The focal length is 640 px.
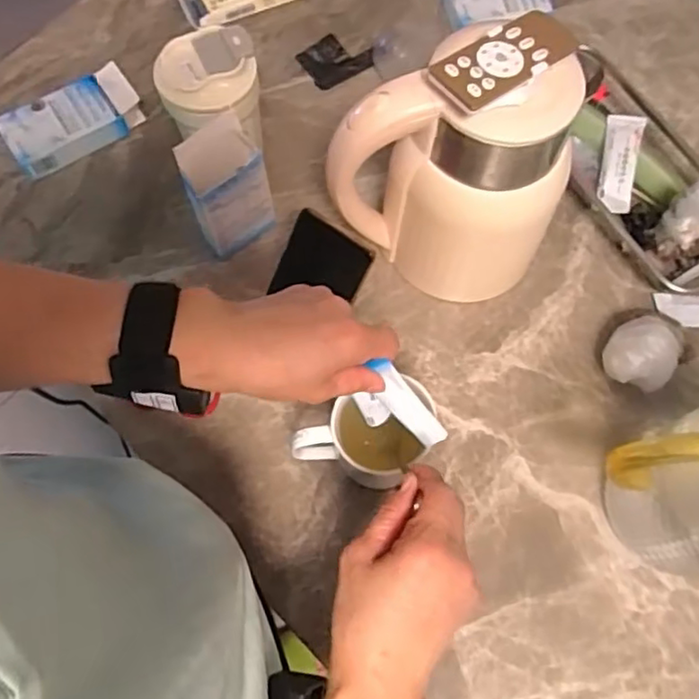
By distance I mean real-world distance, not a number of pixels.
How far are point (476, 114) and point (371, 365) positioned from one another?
190 millimetres

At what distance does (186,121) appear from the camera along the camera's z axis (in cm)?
55.6

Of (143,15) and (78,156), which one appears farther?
(143,15)

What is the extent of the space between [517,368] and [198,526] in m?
0.35

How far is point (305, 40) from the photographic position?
75.7 centimetres

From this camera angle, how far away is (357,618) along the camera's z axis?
33.0 cm

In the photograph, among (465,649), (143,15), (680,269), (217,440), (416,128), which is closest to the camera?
(416,128)

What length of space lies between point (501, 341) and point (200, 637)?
0.42 meters

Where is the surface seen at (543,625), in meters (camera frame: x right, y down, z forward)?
(0.159, 0.227, 0.524)

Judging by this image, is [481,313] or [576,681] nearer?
[576,681]

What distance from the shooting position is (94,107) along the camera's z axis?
0.67m

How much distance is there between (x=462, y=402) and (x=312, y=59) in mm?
434

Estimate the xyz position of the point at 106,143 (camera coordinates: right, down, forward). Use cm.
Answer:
(-26.0, -22.0, 68.3)

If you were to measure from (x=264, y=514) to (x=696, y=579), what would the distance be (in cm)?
36.7

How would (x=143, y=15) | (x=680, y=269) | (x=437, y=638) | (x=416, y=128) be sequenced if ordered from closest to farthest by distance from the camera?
1. (x=437, y=638)
2. (x=416, y=128)
3. (x=680, y=269)
4. (x=143, y=15)

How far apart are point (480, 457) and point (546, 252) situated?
226 mm

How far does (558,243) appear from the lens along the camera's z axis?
654 mm

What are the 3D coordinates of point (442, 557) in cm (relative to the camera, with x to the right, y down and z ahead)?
(4.8, 10.8, 33.1)

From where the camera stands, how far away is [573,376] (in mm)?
604

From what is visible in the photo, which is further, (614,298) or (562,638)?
(614,298)

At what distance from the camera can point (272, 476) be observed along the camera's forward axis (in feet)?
1.87

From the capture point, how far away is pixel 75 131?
2.177ft

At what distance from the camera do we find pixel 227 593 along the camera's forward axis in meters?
0.32
